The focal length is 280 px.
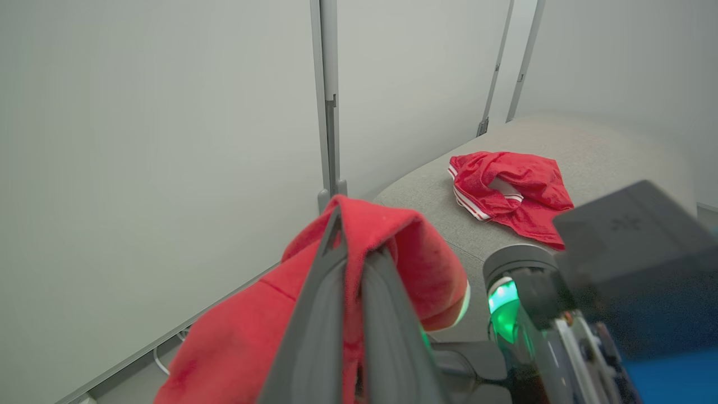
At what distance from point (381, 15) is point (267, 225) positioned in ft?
2.066

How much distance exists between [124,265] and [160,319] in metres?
0.168

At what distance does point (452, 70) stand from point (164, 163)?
1.031m

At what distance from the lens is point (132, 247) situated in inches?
19.16

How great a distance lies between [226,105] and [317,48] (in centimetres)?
25.1

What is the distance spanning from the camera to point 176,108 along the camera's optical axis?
0.462 m

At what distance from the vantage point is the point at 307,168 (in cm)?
73.0

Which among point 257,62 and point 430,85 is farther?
point 430,85

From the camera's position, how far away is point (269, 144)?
62.0 cm

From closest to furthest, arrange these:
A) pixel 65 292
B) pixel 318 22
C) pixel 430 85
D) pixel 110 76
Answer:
pixel 110 76, pixel 65 292, pixel 318 22, pixel 430 85

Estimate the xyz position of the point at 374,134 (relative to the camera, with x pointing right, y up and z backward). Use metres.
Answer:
(0.053, 0.192, -0.886)

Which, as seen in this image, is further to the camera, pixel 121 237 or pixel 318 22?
pixel 318 22

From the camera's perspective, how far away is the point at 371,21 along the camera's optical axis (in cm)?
70.1

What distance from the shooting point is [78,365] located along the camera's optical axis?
0.481 m

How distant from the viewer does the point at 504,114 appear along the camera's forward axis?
57.79 inches

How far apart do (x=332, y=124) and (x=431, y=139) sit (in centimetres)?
57.5

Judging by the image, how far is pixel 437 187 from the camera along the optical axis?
0.583m

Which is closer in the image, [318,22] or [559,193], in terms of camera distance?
[559,193]

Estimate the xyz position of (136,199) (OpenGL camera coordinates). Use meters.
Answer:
(-0.387, -0.009, -0.465)

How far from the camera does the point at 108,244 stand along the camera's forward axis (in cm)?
45.6

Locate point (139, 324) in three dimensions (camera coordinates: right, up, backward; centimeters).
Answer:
(-45.2, -27.0, -54.6)

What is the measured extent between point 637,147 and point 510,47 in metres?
0.783

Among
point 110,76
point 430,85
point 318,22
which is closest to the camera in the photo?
point 110,76
